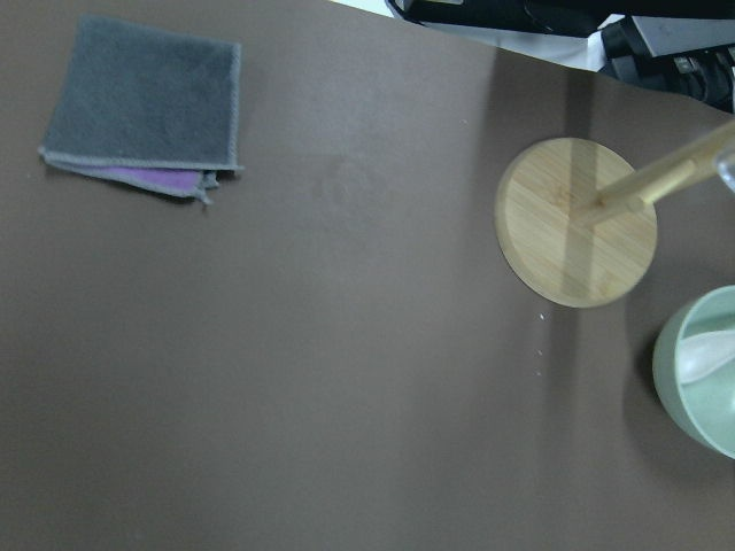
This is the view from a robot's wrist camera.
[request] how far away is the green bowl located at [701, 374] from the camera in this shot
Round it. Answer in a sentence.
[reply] It's roughly 44 cm from the lens.
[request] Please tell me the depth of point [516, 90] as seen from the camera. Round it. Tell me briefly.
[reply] Looks like 47 cm.
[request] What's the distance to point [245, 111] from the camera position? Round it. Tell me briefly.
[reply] Roughly 42 cm.
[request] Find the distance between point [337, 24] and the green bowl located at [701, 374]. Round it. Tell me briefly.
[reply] Looks like 42 cm.
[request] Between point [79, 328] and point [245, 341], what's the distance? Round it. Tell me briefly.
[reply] Somewhere around 11 cm.
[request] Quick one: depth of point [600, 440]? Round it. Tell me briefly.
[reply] 42 cm.
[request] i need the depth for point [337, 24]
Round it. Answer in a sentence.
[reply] Its depth is about 45 cm.
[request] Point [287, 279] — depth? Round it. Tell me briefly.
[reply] 40 cm, roughly.
